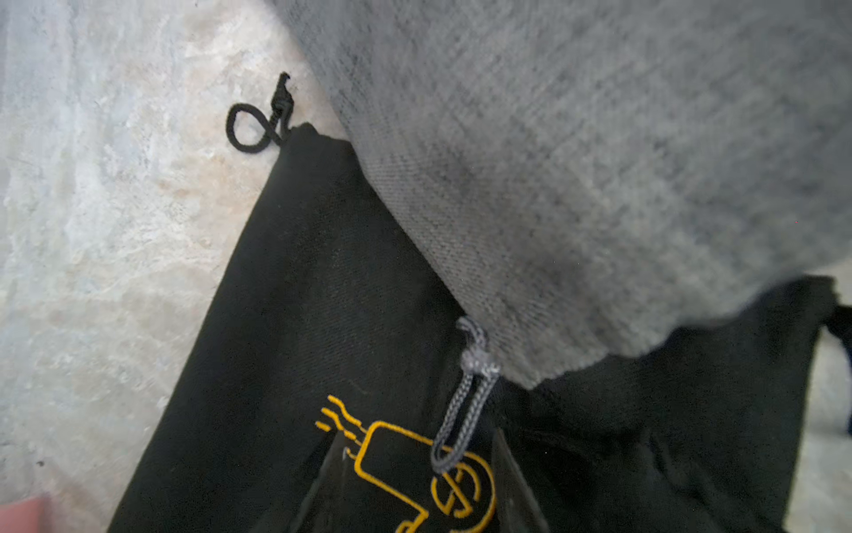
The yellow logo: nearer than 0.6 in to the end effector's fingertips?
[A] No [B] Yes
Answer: [A]
